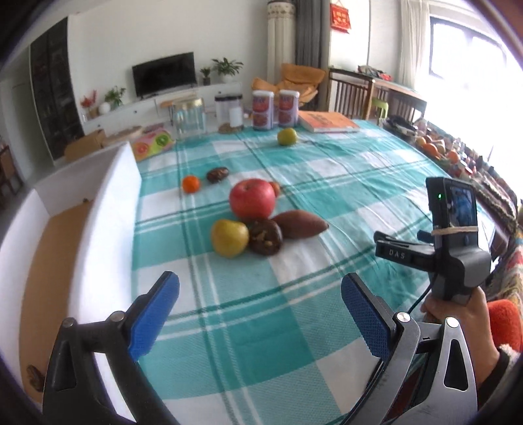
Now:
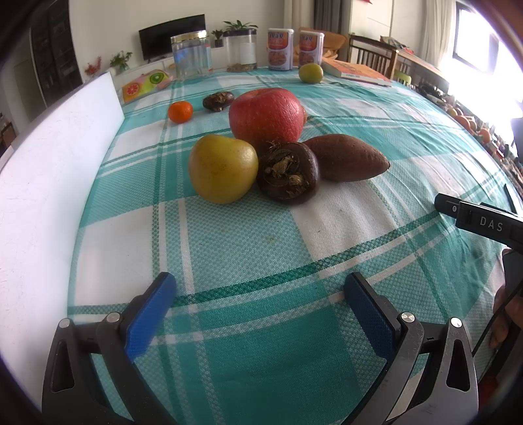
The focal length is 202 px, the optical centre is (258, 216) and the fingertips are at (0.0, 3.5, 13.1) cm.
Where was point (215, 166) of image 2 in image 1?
[227, 241]
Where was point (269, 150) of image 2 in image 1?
[254, 225]
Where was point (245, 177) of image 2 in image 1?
[243, 243]
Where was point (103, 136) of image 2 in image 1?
[133, 200]
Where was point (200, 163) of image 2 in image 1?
[219, 239]
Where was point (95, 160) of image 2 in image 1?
[131, 220]
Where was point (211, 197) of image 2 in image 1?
[225, 255]
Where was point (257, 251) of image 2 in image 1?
[250, 281]
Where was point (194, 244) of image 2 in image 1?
[217, 279]
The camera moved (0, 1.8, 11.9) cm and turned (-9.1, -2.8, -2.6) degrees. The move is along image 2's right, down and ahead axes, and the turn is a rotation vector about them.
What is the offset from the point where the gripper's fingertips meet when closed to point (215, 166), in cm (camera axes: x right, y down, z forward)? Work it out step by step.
Same point in image 1: (227, 241)
Lens distortion: small
Corrected for the turn = (227, 241) rotated by (9.1, 2.8, 2.6) degrees = (237, 208)
Disparity in y = 208 - 166 = 42 px
Pixels from centre = 208 - 216 = -8 px
Depth = (focal length * move down - pixels from centre * move ahead) / disparity = (202 * 1.8 - (-8) * 11.9) / 42 = (363.6 - (-95.2)) / 42 = 458.8 / 42 = 10.9 cm
Right of the camera = (x - centre x) * depth / focal length = (215 - 258) * 10.9 / 202 = -2.3 cm
Down from the camera = (y - centre y) * depth / focal length = (166 - 216) * 10.9 / 202 = -2.7 cm
Offset = (right, down, depth) - fingertips = (-2.3, -2.7, 10.9) - (0.0, 3.5, 13.1) = (-2.3, -6.2, -2.2) cm
Between the fingers? no
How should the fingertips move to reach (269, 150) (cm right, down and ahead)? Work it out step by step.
Same point in image 1: (254, 225)
Lens distortion: small
Corrected for the turn = (254, 225) rotated by (9.1, 2.8, 2.6) degrees = (264, 193)
Disparity in y = 193 - 150 = 43 px
Pixels from centre = 193 - 216 = -23 px
Depth = (focal length * move down - pixels from centre * move ahead) / disparity = (202 * 1.8 - (-23) * 11.9) / 43 = (363.6 - (-273.7)) / 43 = 637.3 / 43 = 14.8 cm
Right of the camera ≈ 0.8 cm
Down from the camera ≈ -5.0 cm
Offset = (right, down, depth) - fingertips = (0.8, -5.0, 14.8) - (0.0, 3.5, 13.1) = (0.8, -8.5, 1.7) cm
Between the fingers? no
